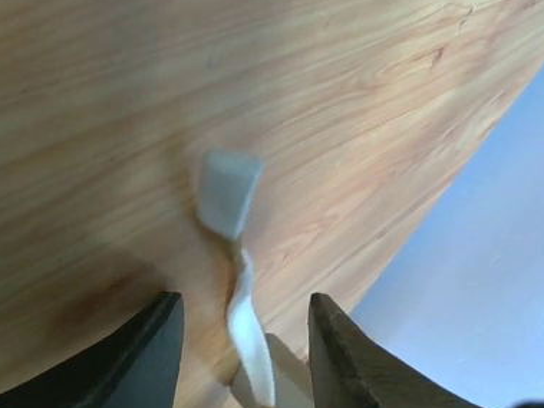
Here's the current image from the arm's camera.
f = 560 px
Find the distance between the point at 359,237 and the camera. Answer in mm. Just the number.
309
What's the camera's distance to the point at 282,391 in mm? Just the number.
271
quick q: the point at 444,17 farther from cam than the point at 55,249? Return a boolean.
true
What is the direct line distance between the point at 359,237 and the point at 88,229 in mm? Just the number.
228
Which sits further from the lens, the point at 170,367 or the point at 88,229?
point at 170,367
